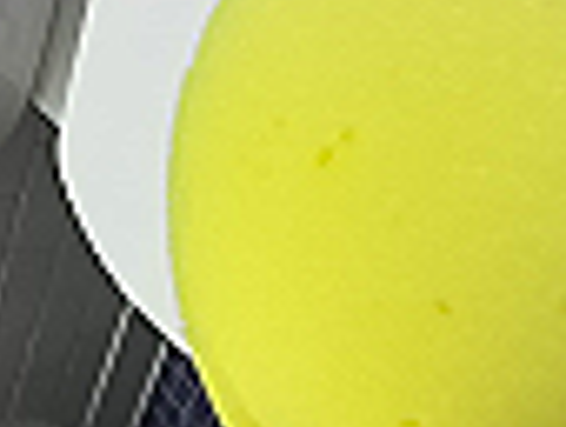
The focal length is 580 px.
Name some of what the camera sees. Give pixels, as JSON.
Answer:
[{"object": "sponge", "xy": [482, 203]}]

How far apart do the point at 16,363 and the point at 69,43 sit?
58.4 centimetres

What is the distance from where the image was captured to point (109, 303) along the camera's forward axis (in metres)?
0.975

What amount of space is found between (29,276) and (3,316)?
7.4 centimetres

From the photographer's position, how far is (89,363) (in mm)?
999

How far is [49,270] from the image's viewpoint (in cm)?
87.6

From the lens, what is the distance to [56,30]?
544mm

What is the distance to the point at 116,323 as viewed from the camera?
1002 millimetres

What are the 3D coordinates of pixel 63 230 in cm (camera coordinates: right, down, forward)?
(-33.2, 2.5, 86.3)

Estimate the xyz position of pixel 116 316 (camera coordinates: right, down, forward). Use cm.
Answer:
(-29.0, 18.0, 99.6)

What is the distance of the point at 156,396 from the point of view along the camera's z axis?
1079 mm

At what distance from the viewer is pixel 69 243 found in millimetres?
881

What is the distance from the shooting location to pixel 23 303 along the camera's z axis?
86.9 centimetres
